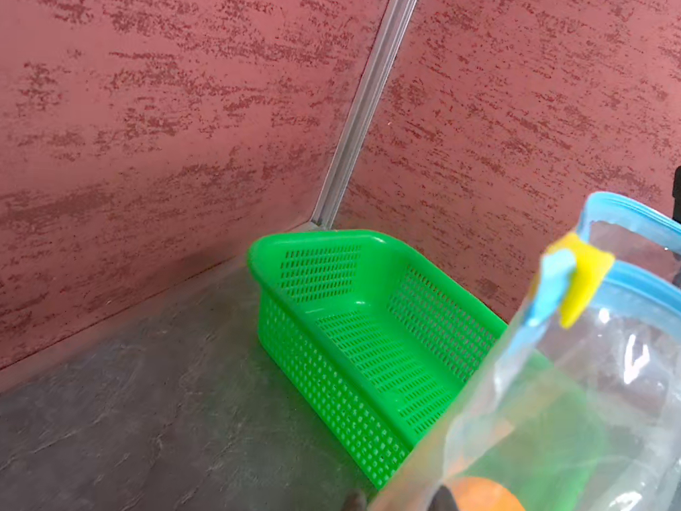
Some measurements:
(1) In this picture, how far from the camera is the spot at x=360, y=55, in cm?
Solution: 71.9
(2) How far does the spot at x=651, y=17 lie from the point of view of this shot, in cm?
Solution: 59.8
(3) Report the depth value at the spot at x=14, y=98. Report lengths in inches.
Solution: 11.8
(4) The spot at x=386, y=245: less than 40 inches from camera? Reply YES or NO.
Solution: YES.
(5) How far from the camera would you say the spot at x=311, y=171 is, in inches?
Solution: 30.1
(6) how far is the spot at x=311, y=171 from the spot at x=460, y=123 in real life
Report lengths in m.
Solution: 0.264
